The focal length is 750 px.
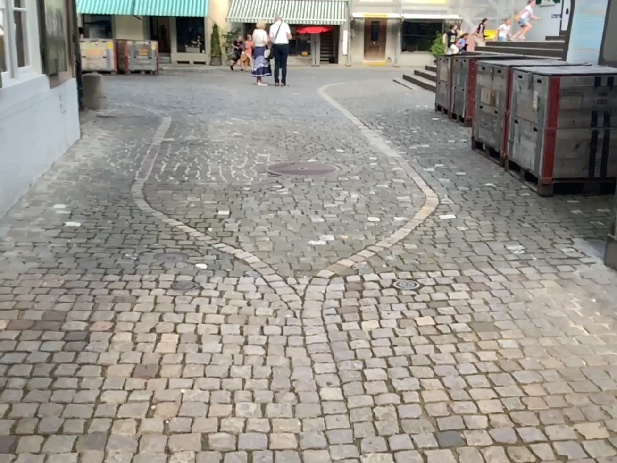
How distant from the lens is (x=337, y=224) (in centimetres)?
497

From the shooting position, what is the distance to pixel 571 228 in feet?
15.8

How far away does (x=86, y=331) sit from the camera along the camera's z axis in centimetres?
335

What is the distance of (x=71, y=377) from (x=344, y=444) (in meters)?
1.12

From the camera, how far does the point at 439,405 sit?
9.19ft

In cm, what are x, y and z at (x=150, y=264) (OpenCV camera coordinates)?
(-89, 18, 423)

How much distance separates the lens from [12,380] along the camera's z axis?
2893mm

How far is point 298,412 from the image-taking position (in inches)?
109

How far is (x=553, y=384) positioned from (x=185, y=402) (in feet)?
4.68

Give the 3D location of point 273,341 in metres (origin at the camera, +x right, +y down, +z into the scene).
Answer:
(-0.15, 0.49, 3.34)

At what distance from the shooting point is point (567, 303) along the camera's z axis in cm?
370

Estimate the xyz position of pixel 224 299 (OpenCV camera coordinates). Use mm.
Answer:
(-426, 344, 3807)

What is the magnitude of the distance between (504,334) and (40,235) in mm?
2799

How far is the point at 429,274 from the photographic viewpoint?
4114 mm

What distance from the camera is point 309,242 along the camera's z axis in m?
4.66

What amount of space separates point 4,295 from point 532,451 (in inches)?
101
